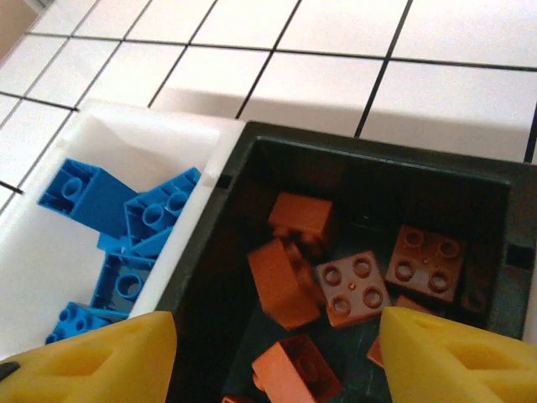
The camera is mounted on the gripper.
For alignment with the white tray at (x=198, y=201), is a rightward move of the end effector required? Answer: no
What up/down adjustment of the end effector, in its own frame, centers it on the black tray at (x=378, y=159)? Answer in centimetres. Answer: up by 3 cm
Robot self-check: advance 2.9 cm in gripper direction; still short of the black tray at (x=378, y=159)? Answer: yes
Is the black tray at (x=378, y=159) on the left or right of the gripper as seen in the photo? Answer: right
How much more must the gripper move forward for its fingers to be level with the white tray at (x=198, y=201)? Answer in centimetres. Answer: roughly 7 cm
